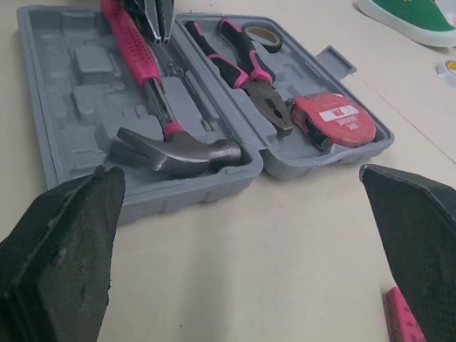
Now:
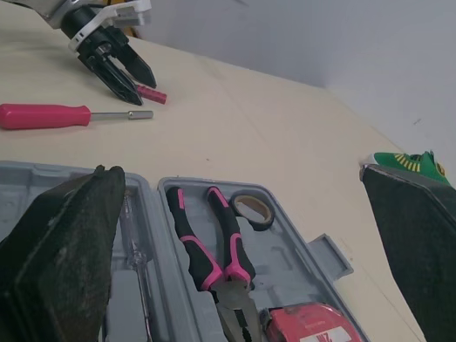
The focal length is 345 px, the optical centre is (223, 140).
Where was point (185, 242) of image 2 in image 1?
[211, 58]
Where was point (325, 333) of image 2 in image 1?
[338, 109]
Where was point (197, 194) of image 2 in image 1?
[211, 27]
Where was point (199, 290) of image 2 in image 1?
[232, 88]
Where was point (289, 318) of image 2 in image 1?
[309, 101]
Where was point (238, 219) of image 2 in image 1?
[252, 42]
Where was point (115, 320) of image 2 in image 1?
[173, 107]
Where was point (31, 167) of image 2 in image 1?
[59, 9]
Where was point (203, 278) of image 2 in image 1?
[234, 80]
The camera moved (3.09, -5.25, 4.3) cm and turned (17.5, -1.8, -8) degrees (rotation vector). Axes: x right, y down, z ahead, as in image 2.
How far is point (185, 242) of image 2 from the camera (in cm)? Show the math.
Same point in image 1: (211, 58)
Lens distortion: small
With the camera's turn undone = (211, 58) rotated by (-17.5, 1.8, 8) degrees = (226, 164)
Parallax in y = 164 - 242 = -78 px
Pixels from centre = 164 - 140 = 24 px
Depth = (focal length × move down - pixels from centre × move ahead) / parallax = (345 × (-5.25) - 24 × 4.3) / (-78) = (-1811.25 - 103.2) / (-78) = -1914.45 / (-78) = 24.5 cm
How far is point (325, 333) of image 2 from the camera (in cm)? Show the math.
Same point in image 1: (338, 109)
Lens distortion: small
With the camera's turn undone = (338, 109) rotated by (-17.5, 1.8, 8) degrees = (349, 234)
Parallax in y = 234 - 333 = -99 px
Pixels from centre = 234 - 140 = 94 px
Depth = (focal length × move down - pixels from centre × move ahead) / parallax = (345 × (-5.25) - 94 × 4.3) / (-99) = (-1811.25 - 404.2) / (-99) = -2215.45 / (-99) = 22.4 cm
